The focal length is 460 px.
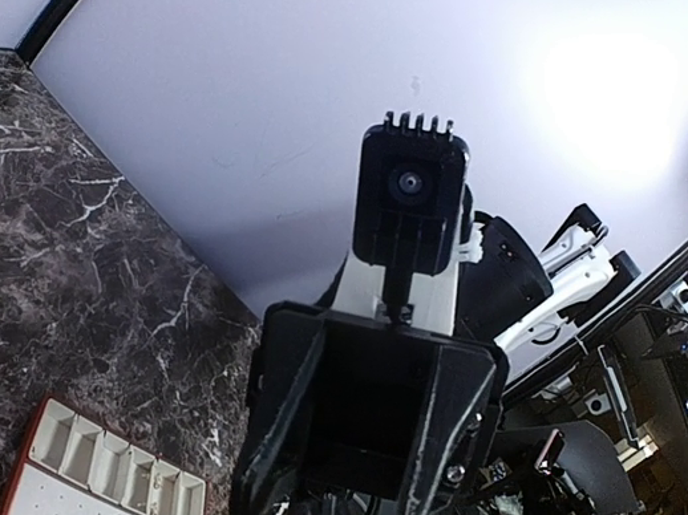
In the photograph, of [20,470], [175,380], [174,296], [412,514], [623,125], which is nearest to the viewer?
[412,514]

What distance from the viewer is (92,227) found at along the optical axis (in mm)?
467

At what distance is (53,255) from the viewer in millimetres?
388

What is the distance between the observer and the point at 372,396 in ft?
0.538

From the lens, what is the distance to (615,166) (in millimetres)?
636

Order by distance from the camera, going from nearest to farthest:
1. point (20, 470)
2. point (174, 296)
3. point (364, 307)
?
point (364, 307) → point (20, 470) → point (174, 296)

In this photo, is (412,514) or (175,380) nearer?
(412,514)

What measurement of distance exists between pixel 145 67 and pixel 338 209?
14.83 inches

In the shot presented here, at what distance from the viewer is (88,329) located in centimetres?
36.9

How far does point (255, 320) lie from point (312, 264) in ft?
0.415

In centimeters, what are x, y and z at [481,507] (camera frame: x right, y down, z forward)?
(29.1, 50.9, 81.4)

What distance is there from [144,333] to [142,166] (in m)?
0.346

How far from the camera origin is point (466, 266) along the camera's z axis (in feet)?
0.803

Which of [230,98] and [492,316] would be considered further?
[230,98]

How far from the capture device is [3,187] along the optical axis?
37.4 centimetres

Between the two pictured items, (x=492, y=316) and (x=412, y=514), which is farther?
(x=492, y=316)

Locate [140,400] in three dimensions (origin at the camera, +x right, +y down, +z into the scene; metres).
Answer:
(-0.183, 0.128, 0.369)

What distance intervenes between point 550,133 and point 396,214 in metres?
0.584

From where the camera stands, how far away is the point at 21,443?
231 mm

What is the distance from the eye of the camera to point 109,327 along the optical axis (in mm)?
395

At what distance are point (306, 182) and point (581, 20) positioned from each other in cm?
50.1

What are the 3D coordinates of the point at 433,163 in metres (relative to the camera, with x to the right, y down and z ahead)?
(0.030, -0.031, 0.147)

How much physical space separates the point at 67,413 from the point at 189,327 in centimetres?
23.6
